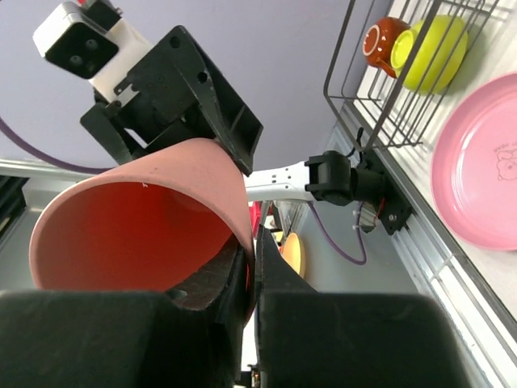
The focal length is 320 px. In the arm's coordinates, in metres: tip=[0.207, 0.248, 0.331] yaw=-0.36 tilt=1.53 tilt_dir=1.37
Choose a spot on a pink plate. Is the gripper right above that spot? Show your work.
Pink plate: pixel (474, 159)
Going straight down, the gripper lands at: (253, 231)
Offset right in the picture ≈ -0.122 m (measured parallel to the ground, though from here the point appears right of the landing spot)
Offset up in the picture ≈ 0.185 m
Picture right, in the arm's axes = (cos(yaw), sin(yaw)) = (cos(-0.36), sin(-0.36)) = (0.936, -0.352)
Picture up, in the arm's axes = (-sin(yaw), cos(yaw)) = (0.352, 0.936)
Move = offset right × picture right + offset up × picture up = -0.122 × (0.936, -0.352) + 0.185 × (0.352, 0.936) = (-0.049, 0.216) m
Goal = tip + move = (0.207, 0.248) + (-0.049, 0.216) = (0.158, 0.464) m
Length of the move = √((-0.049)² + 0.216²) = 0.221 m
Lined up (within 0.02 m)? 0.221 ≥ 0.02, so no
